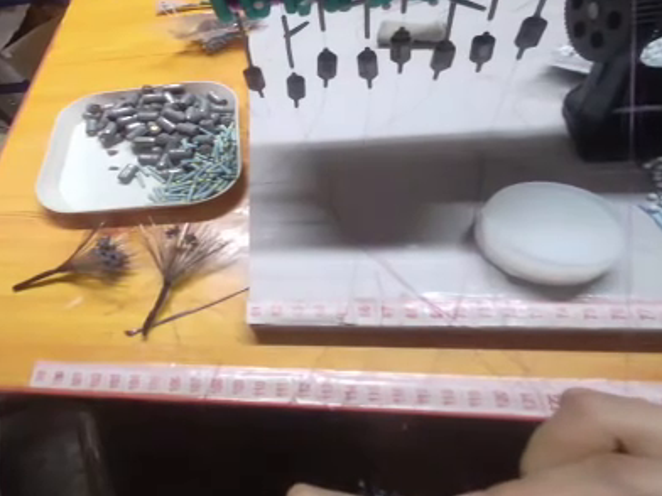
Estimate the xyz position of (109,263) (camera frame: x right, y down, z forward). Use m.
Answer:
(-0.122, 0.014, 0.295)

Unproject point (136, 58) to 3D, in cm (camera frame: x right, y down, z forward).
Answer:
(-15.6, -20.4, 39.3)

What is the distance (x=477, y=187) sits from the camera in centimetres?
31.4

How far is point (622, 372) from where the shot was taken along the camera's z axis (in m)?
0.29

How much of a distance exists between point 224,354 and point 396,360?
0.08 m

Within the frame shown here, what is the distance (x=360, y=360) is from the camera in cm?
28.2

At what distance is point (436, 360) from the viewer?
0.28m

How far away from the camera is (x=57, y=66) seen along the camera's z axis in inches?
15.57

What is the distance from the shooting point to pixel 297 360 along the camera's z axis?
11.16 inches

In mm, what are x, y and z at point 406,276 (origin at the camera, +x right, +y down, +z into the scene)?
(33, 15, 289)

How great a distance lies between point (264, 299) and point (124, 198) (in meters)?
0.13

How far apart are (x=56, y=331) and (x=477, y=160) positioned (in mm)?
263

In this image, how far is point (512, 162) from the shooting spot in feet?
1.05

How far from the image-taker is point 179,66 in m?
0.38

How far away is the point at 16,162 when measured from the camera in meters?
0.35
